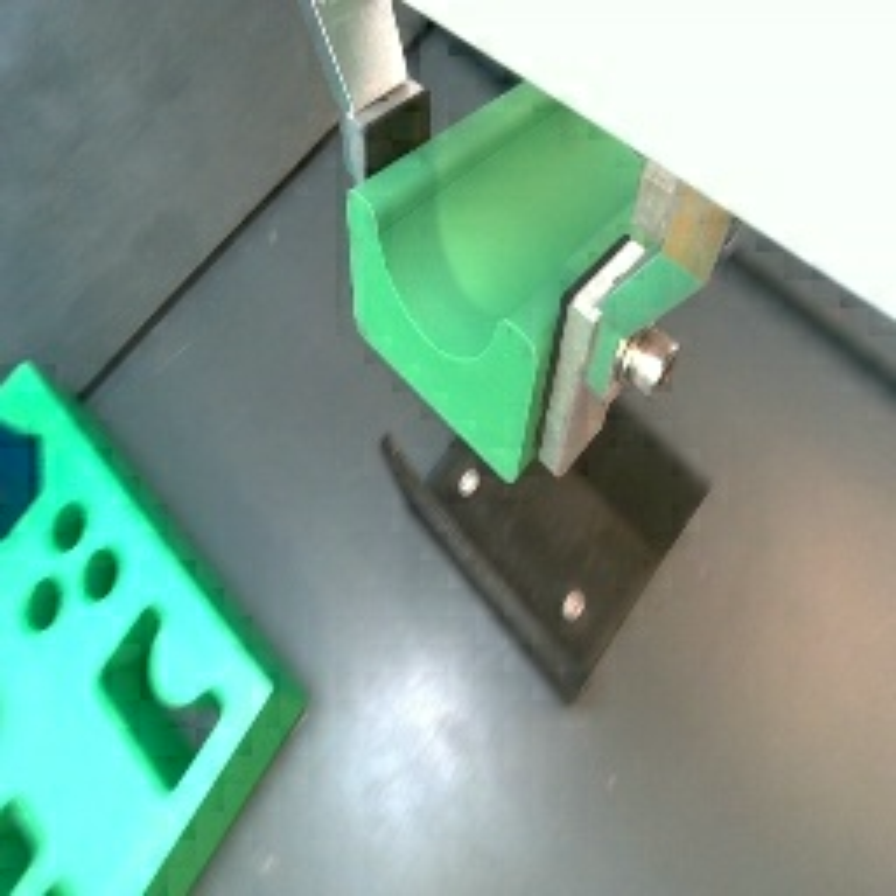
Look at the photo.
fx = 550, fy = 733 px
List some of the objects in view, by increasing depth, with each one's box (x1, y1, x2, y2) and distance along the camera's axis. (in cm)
green board with holes: [0, 364, 304, 896], 27.6 cm
black metal bracket: [382, 406, 707, 700], 29.5 cm

